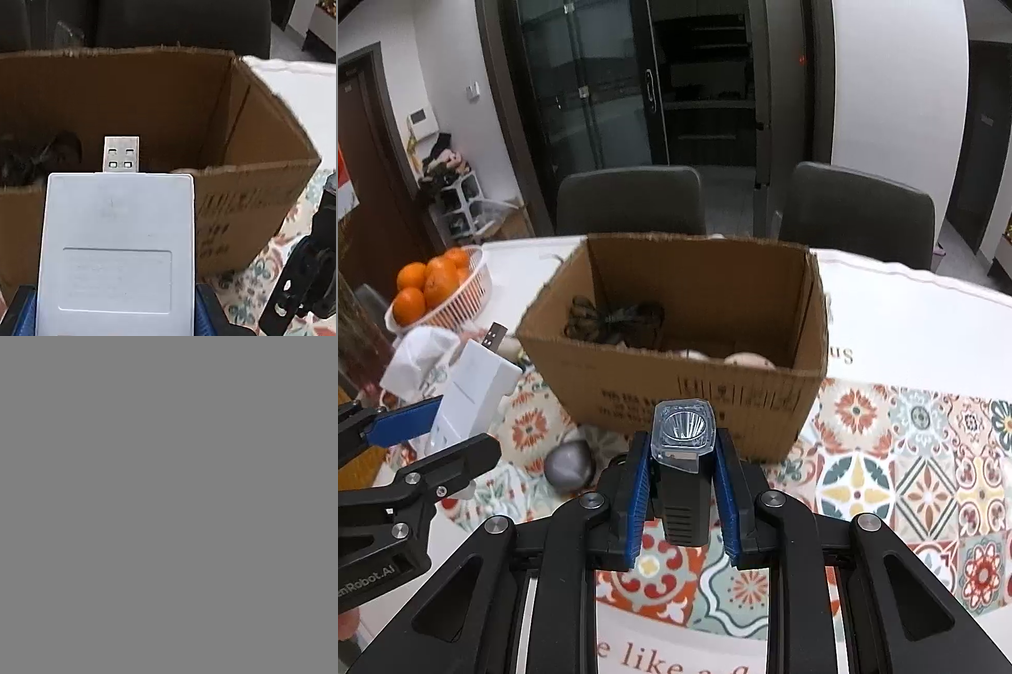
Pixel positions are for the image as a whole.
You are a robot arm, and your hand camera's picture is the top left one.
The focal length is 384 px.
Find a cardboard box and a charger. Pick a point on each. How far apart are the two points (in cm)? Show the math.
Cardboard box: at (148, 160), depth: about 40.9 cm
Charger: at (114, 285), depth: about 11.0 cm
Offset across the image: about 7.6 cm
Depth offset = 40.9 - 11.0 = 29.9 cm
Total distance = sqrt(offset across the image^2 + depth offset^2) = sqrt(7.6^2 + 29.9^2) = 30.9 cm
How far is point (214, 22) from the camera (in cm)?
75.0
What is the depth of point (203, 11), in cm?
73.7
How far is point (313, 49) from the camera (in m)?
2.404
